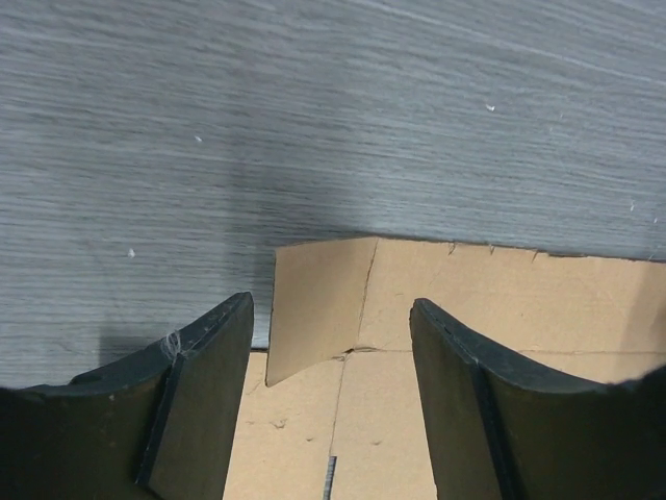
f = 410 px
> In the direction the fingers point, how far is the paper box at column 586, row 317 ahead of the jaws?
About 4.0cm.
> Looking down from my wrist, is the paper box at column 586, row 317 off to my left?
No.
